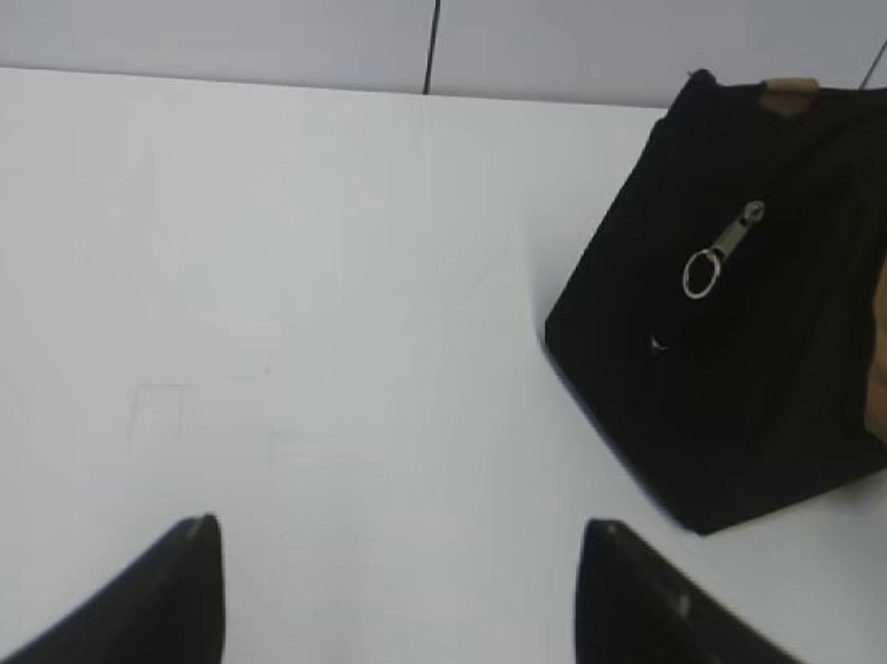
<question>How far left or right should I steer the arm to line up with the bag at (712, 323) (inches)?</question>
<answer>5.3in to the right</answer>
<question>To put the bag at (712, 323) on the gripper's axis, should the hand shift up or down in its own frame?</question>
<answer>down</answer>
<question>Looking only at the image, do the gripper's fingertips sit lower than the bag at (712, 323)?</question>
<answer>yes</answer>
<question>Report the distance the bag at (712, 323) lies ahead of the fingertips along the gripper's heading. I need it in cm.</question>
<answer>approximately 22.5cm</answer>
